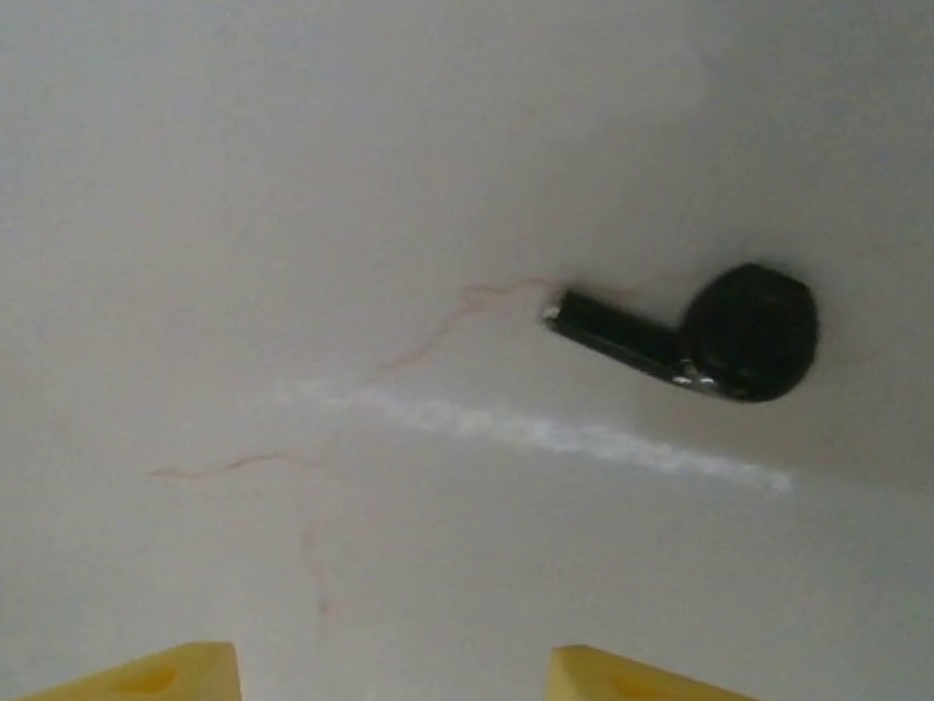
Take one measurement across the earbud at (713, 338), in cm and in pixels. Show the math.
Real span ~ 2.6 cm
Endpoints: (602, 354), (816, 324)
Apparent span = sqrt((816 - 602)**2 + (354 - 324)**2) = 216 px
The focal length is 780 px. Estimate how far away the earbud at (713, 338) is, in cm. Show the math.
Depth = focal length * real span / apparent span = 780 * 2.6 / 216 = 9.4 cm
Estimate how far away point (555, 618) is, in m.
0.13
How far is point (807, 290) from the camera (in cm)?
9.3
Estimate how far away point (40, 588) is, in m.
0.20
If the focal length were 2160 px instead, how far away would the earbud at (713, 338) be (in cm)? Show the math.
Depth = focal length * real span / apparent span = 2160 * 2.6 / 216 = 26.0 cm
